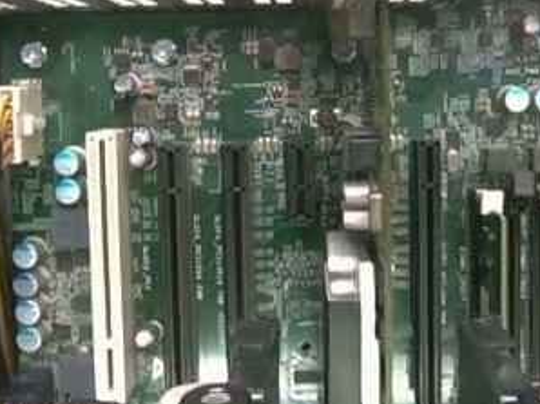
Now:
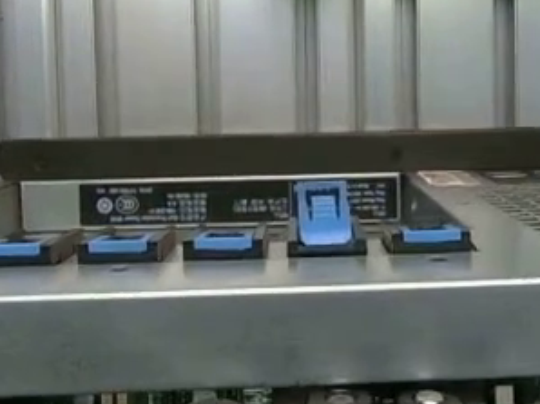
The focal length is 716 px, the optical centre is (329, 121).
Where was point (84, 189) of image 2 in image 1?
out of view
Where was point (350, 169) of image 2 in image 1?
out of view
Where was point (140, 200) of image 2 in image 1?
out of view
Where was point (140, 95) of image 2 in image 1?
out of view
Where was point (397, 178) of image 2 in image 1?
out of view
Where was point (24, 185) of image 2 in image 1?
out of view
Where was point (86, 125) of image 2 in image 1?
out of view
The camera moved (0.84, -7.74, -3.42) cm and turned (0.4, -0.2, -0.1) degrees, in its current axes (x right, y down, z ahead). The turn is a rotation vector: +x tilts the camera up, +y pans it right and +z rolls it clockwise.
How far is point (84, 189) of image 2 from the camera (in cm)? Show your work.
Same point in image 1: out of view, so can't triangulate
Depth by eye ≈ 26.7 cm
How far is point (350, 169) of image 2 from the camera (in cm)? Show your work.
Same point in image 1: out of view, so can't triangulate
Depth by eye ≈ 27.0 cm
